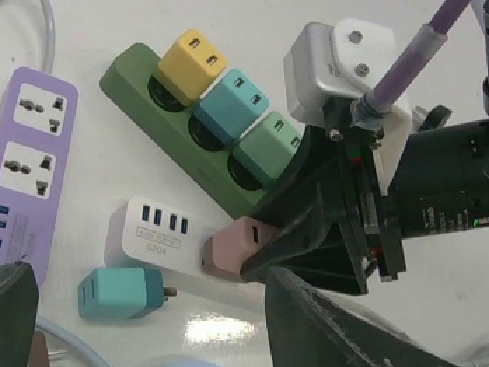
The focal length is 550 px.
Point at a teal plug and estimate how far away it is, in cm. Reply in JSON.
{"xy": [111, 292], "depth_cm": 33.9}
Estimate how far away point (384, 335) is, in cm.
9.4
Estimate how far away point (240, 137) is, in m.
0.435
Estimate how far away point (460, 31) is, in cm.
80.4
